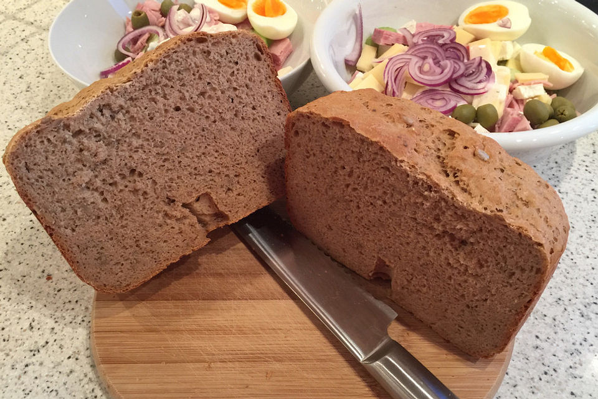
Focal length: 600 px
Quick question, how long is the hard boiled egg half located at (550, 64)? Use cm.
5.3
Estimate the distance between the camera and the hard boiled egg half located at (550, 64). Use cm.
48.9
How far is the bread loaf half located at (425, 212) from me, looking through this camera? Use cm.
34.2
